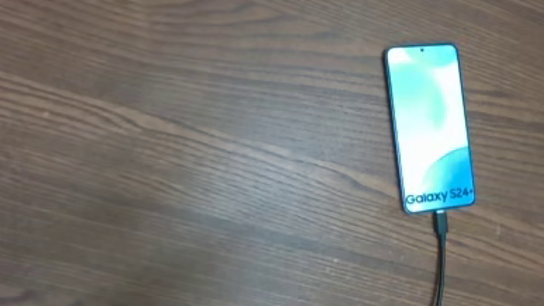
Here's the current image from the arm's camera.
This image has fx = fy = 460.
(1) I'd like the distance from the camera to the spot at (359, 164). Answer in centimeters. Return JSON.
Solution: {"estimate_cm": 41.9}
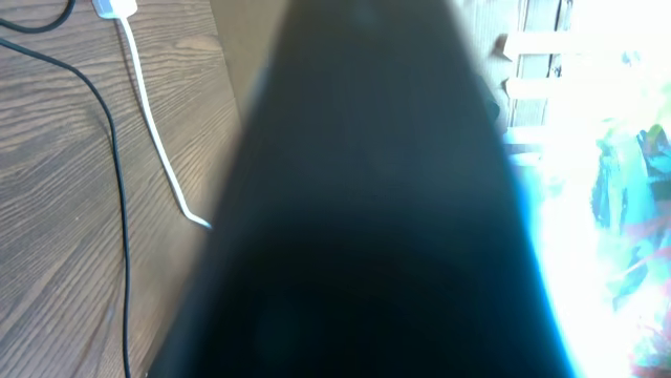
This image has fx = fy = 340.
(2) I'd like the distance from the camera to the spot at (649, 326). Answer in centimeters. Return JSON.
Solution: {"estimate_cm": 136.3}
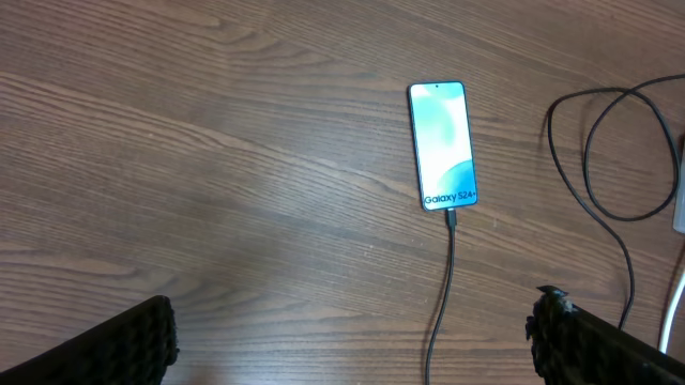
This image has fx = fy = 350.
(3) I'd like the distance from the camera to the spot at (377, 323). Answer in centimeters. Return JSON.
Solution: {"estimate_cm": 41.6}
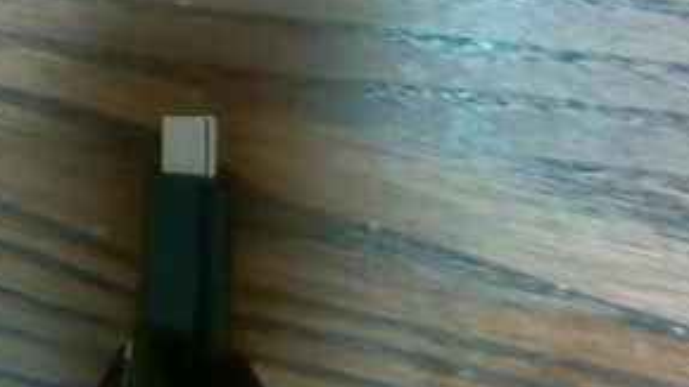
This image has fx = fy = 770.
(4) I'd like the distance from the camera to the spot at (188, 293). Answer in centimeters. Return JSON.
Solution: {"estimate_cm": 9.1}
